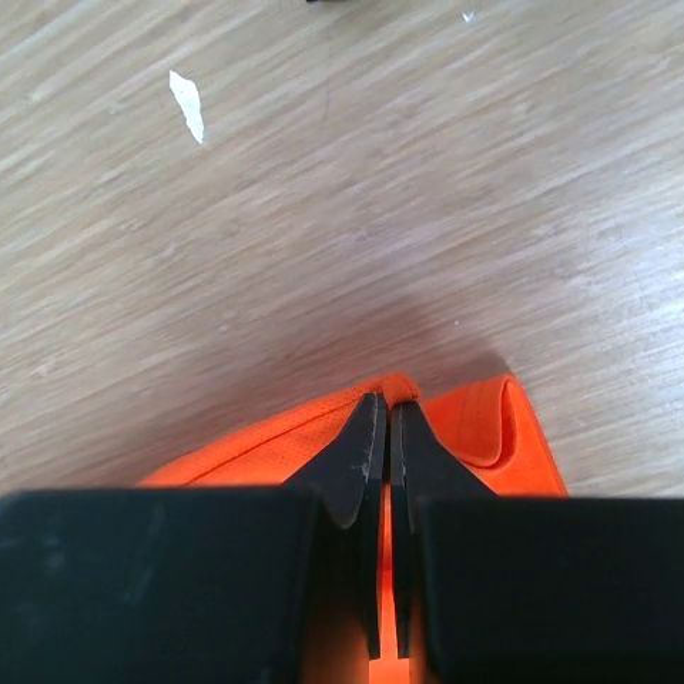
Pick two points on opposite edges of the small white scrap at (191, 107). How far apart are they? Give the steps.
True size ≈ 2.5 cm
Endpoints: (177, 74), (203, 132)
Apparent size = √((203 − 177)² + (132 − 74)²) = 64 px
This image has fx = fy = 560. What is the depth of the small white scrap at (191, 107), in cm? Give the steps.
Depth = focal length × true size ÷ apparent size = 560 × 2.5 ÷ 64 = 21.9 cm
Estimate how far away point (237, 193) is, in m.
0.234
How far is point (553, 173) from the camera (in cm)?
21.0
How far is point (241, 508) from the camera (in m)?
0.034
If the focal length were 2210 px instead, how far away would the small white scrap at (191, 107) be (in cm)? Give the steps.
Depth = focal length × true size ÷ apparent size = 2210 × 2.5 ÷ 64 = 86.3 cm
